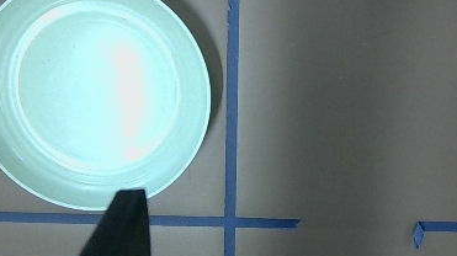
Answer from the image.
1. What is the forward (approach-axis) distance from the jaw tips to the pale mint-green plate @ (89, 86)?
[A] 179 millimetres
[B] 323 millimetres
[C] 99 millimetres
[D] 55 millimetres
B
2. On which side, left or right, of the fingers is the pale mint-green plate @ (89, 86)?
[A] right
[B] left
B
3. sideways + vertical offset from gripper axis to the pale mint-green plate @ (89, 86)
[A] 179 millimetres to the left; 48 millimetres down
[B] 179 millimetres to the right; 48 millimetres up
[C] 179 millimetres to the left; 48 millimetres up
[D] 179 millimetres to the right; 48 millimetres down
A
